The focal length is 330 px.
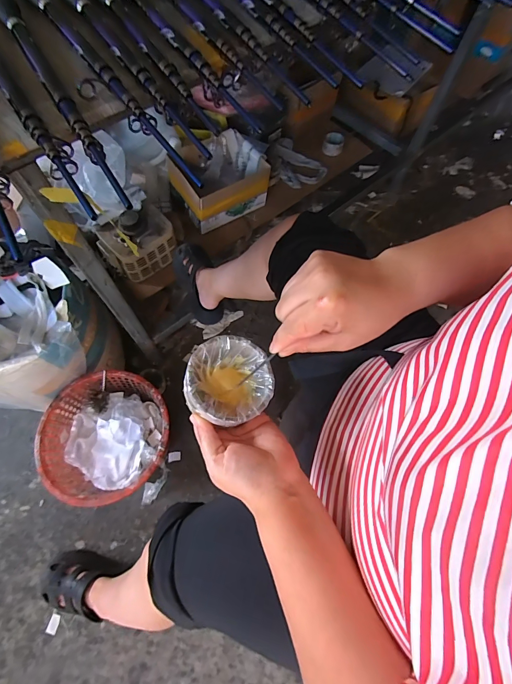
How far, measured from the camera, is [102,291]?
0.624 metres

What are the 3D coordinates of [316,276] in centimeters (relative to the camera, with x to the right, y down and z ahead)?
(4.3, -4.8, 23.4)

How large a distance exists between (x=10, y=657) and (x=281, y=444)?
3.188 feet

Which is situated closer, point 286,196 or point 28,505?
point 28,505

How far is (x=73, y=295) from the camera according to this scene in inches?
28.05

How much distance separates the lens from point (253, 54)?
39.4cm

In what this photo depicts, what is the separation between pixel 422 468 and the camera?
0.203 m

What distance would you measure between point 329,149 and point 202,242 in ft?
2.157

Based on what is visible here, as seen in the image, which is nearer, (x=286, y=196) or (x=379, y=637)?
(x=379, y=637)

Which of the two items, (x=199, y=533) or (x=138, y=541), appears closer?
(x=199, y=533)

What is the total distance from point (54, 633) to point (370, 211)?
1642 millimetres

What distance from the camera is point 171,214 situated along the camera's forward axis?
40.66 inches

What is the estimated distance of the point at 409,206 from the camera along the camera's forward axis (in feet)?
4.399

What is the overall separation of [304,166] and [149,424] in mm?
1070

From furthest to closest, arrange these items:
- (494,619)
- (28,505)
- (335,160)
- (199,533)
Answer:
(335,160), (28,505), (199,533), (494,619)

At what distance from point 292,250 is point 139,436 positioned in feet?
1.874

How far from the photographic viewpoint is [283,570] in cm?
27.8

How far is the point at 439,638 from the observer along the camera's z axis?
0.554 feet

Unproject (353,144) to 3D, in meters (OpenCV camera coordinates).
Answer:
(0.386, -0.784, 1.253)

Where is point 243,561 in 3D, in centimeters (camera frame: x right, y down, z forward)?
(-1.9, 31.5, 49.4)

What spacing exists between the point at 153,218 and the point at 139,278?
0.616ft

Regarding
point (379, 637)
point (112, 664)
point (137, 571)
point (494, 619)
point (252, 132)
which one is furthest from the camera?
point (252, 132)

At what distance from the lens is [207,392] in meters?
0.315
